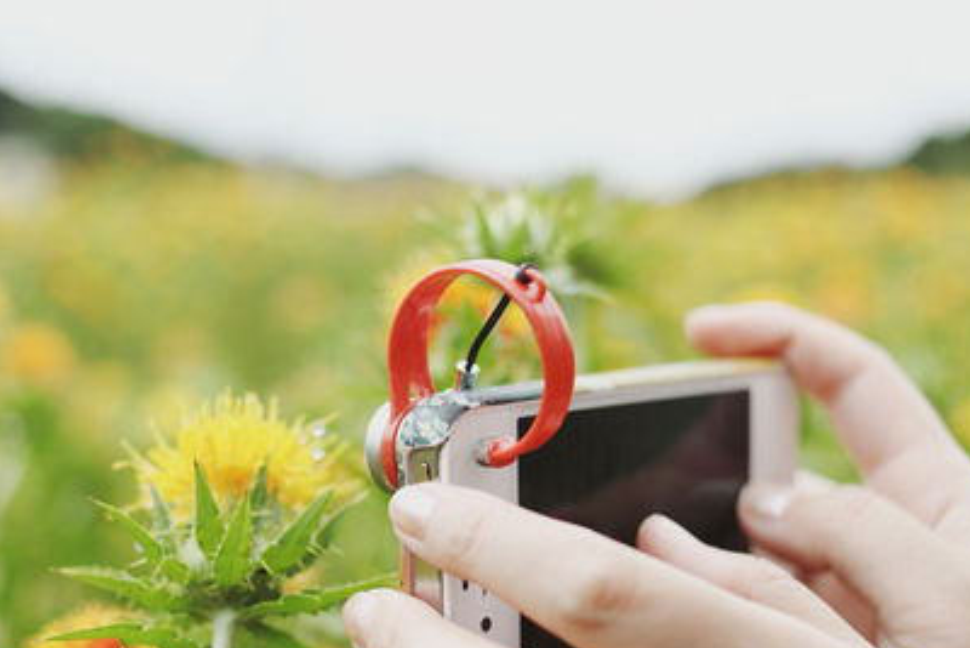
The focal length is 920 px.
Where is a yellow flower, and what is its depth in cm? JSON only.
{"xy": [238, 457], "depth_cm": 21.9}
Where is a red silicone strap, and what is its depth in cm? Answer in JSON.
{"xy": [418, 355], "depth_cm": 21.0}
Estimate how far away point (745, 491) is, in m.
0.30
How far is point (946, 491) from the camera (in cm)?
30.5
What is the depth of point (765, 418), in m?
0.31
